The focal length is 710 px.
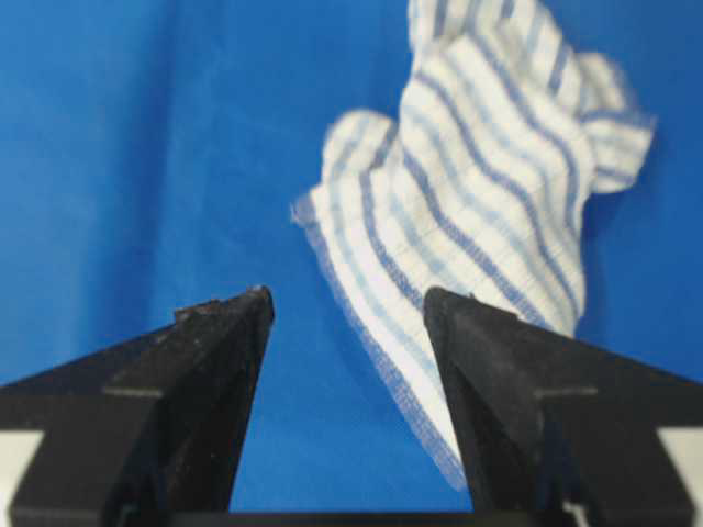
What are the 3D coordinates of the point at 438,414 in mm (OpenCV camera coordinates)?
(34, 52, 265)

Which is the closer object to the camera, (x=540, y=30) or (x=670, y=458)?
(x=670, y=458)

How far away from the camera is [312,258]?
0.292 m

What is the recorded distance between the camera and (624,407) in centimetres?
7.9

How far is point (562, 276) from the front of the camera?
27.4 cm

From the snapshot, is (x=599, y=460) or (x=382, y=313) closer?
(x=599, y=460)

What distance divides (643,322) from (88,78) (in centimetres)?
26.1

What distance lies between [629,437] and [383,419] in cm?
20.0

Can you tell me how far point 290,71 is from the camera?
325 millimetres

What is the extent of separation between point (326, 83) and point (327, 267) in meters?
0.090

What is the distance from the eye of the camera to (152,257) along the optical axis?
0.290 m

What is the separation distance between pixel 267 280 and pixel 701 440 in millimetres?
226

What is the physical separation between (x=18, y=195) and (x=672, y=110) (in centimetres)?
29.1

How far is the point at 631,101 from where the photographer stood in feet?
1.070

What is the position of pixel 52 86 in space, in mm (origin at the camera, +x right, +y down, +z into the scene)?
(-132, -84, 318)

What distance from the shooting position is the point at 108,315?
0.281 m

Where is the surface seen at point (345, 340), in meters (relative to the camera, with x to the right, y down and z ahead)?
(-0.001, 0.026, 0.280)

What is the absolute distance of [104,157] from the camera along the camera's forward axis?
306mm

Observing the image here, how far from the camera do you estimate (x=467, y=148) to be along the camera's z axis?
29.0 centimetres

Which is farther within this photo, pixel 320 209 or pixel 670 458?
pixel 320 209

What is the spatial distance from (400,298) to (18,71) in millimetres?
201
